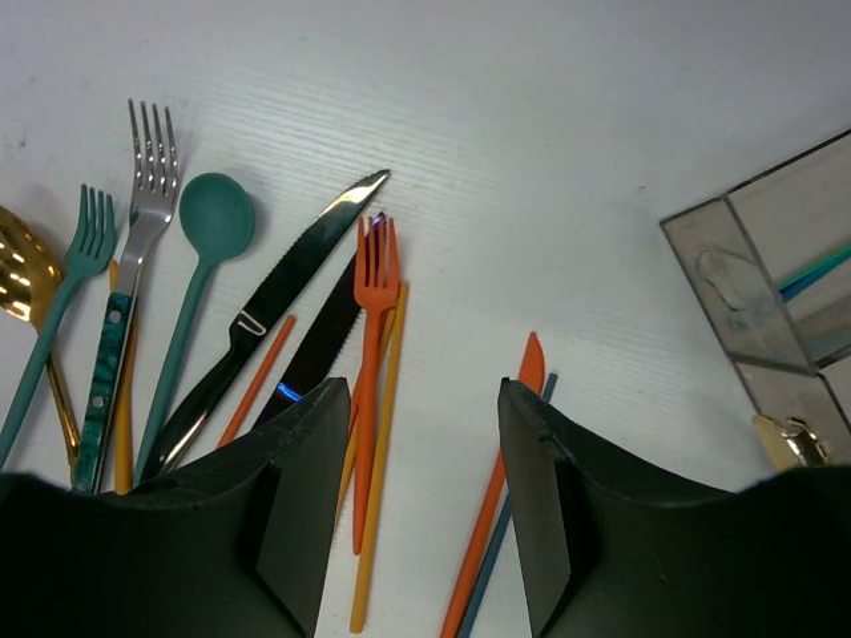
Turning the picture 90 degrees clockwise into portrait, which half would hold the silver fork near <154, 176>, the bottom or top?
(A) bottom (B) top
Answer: (B) top
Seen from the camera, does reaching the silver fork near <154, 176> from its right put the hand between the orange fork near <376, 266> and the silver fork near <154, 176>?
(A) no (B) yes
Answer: (B) yes
